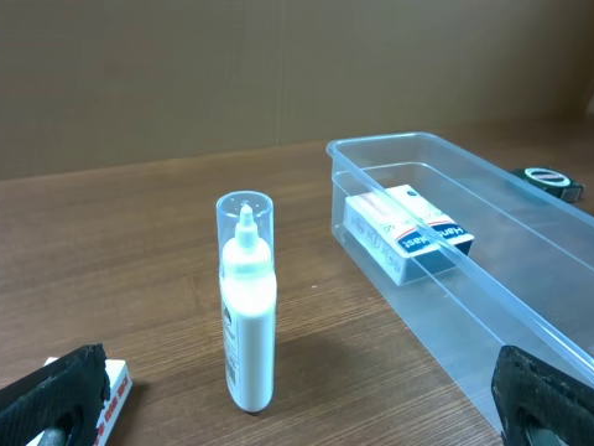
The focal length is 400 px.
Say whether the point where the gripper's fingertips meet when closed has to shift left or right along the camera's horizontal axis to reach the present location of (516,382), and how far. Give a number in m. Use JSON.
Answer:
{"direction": "right", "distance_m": 0.047}

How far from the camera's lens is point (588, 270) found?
30.1cm

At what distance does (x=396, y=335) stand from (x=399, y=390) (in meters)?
0.051

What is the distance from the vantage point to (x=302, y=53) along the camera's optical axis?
586 millimetres

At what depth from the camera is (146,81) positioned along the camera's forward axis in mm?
523

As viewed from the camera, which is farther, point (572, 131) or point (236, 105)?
point (572, 131)

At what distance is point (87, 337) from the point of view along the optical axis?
1.000 feet

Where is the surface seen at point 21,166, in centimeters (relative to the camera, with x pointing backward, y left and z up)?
(-51.7, 35.4, 7.2)

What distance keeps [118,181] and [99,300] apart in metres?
0.228

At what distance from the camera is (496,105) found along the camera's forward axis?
2.610 ft

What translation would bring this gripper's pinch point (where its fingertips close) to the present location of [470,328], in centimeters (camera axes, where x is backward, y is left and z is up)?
(-16.0, -11.1, -3.4)

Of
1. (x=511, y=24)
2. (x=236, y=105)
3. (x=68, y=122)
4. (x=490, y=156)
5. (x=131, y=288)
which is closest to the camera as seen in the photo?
(x=131, y=288)

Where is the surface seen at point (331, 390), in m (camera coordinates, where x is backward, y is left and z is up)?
(-0.272, -0.023, -0.114)

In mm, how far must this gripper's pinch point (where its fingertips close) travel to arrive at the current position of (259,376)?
154

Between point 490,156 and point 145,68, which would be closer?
point 145,68

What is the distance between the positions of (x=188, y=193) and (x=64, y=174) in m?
0.181

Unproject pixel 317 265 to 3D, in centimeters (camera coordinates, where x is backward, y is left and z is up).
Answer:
(-39.0, -2.0, -4.1)

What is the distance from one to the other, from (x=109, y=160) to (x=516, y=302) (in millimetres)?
525

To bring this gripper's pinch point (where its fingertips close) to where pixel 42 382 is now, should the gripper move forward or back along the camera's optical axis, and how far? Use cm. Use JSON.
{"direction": "back", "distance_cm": 2.1}

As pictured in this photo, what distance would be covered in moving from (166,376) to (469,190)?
1.036 feet

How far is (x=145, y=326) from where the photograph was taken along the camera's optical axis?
0.316 meters

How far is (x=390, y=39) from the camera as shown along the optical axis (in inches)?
24.71

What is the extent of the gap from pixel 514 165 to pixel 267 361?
550 mm

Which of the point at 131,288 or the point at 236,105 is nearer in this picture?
the point at 131,288

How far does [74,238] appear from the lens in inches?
16.32

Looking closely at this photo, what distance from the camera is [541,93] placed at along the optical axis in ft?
2.717

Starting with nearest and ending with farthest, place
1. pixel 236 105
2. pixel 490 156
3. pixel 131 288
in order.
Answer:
pixel 131 288 < pixel 236 105 < pixel 490 156
